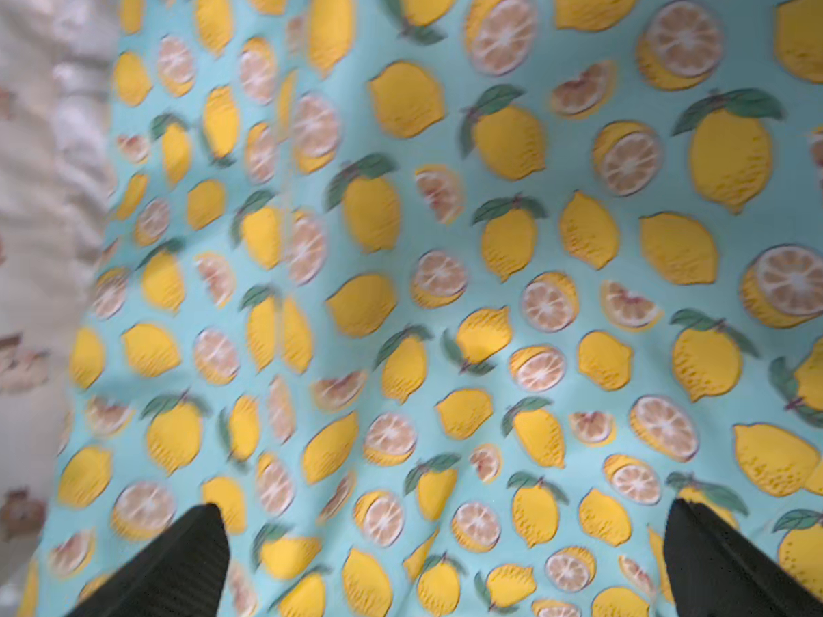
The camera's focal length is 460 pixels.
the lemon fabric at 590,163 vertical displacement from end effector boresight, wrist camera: 49 mm up
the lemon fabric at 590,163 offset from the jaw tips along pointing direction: 93 mm
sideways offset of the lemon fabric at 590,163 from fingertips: 55 mm to the right
